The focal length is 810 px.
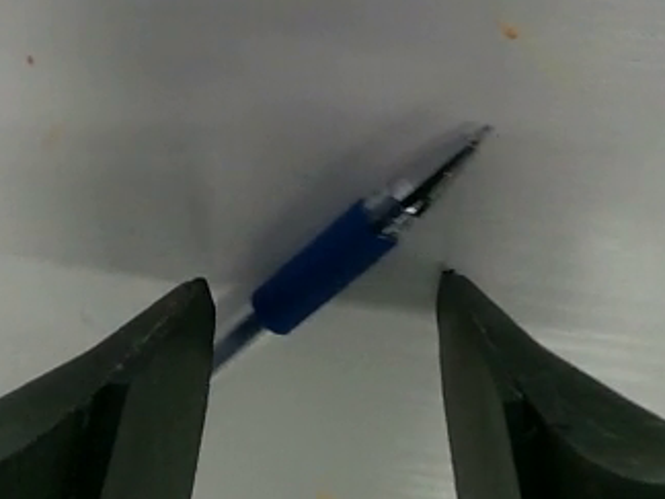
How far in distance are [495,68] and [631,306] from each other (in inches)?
2.00

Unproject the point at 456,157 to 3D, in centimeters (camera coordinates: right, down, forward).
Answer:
(2.1, -1.6, 13.5)

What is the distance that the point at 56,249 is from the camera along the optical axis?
0.160 metres

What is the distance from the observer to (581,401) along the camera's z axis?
0.089 metres

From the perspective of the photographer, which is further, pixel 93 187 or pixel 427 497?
pixel 427 497

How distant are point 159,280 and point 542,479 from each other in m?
0.104

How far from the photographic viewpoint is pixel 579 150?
5.20 inches

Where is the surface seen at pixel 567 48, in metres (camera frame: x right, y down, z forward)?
(0.037, -0.032, 0.124)

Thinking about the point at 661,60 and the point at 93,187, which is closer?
the point at 661,60

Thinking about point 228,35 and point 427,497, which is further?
point 427,497

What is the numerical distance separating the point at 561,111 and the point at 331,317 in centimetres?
5.8

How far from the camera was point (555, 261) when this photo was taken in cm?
14.3

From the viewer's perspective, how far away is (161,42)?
0.135m

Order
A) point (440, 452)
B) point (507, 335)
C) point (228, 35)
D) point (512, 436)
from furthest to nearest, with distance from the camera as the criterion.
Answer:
point (440, 452) > point (228, 35) > point (507, 335) > point (512, 436)

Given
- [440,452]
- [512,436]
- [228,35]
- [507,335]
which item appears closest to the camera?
[512,436]

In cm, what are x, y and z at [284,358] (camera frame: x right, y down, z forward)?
(-1.0, 2.1, 16.4)

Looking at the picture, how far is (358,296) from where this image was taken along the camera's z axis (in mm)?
154

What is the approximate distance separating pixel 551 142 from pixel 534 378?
51 mm

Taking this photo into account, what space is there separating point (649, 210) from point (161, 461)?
0.287ft

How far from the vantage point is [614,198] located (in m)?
0.135

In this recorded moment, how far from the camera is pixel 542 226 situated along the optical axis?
0.460 feet

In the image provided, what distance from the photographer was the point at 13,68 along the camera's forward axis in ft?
0.467
